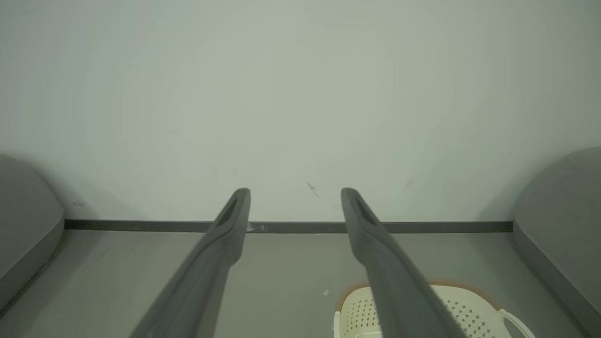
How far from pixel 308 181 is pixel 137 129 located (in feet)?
1.507

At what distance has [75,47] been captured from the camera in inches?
17.99

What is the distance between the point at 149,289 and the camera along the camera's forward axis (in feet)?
1.899

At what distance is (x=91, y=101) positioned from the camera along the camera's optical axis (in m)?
0.528

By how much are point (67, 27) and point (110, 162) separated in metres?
0.340

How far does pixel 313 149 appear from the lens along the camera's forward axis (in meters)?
0.577

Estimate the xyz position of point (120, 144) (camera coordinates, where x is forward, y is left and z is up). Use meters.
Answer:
(0.593, 0.476, 0.065)

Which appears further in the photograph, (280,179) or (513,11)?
(280,179)

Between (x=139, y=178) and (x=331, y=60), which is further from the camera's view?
(x=139, y=178)

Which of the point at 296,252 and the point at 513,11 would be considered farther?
the point at 296,252

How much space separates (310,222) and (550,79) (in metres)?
0.673

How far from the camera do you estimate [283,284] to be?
0.589m

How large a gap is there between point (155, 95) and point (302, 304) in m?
0.597

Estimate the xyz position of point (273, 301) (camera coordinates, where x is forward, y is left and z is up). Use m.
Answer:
(0.554, 0.063, -0.319)

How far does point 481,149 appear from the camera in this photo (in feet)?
1.805

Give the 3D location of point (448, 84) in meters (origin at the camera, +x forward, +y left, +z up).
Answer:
(0.467, -0.312, 0.177)

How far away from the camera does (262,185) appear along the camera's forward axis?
0.650 metres

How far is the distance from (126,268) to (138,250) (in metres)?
0.060

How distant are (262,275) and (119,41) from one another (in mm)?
634

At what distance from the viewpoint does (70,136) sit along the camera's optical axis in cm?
58.8

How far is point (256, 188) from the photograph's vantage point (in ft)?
2.153
